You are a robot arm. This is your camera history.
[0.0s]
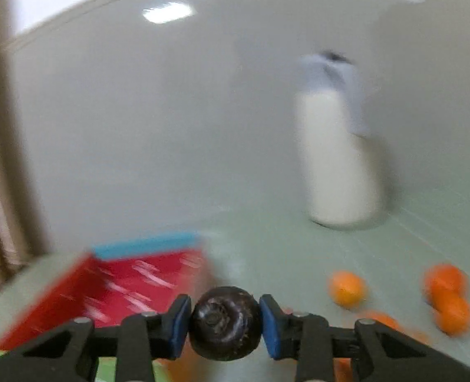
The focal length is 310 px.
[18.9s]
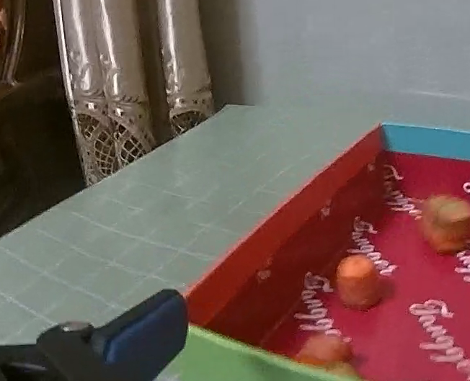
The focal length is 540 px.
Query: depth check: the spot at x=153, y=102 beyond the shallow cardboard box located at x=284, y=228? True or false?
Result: True.
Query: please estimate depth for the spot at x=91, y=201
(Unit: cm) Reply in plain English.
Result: The distance from the camera to the spot at x=91, y=201 is 45.8 centimeters.
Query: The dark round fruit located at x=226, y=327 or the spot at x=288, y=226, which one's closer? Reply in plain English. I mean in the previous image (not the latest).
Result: Between the spot at x=288, y=226 and the dark round fruit located at x=226, y=327, the one closer to the camera is the dark round fruit located at x=226, y=327.
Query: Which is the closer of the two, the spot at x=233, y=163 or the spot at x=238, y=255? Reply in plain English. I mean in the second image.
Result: Of the spot at x=233, y=163 and the spot at x=238, y=255, nearest the camera position is the spot at x=238, y=255.
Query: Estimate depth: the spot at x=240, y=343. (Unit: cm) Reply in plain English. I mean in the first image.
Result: The camera is separated from the spot at x=240, y=343 by 11.7 centimeters.
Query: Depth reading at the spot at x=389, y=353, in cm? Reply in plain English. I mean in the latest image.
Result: The depth at the spot at x=389, y=353 is 24.0 centimeters.
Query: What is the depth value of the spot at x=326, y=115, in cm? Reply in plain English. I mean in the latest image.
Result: Along the camera's viewing axis, the spot at x=326, y=115 is 59.6 centimeters out.
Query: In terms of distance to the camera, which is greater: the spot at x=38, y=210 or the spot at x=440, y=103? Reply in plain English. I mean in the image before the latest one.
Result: Measured from the camera, the farther of the spot at x=38, y=210 and the spot at x=440, y=103 is the spot at x=38, y=210.
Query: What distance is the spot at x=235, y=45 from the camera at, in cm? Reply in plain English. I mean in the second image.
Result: The spot at x=235, y=45 is at a depth of 69.4 centimeters.
